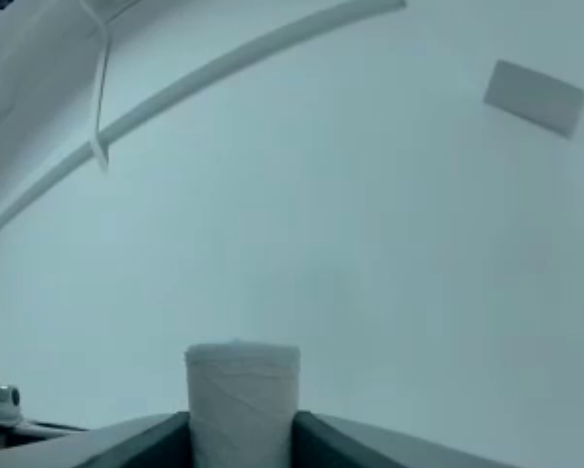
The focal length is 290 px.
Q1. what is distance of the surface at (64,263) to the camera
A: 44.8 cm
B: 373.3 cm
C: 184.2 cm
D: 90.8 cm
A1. D

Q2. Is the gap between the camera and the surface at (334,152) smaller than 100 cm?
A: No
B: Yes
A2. B

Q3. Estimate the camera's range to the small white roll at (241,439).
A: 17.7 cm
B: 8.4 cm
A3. B

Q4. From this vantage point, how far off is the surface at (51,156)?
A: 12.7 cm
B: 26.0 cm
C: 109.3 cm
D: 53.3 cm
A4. C

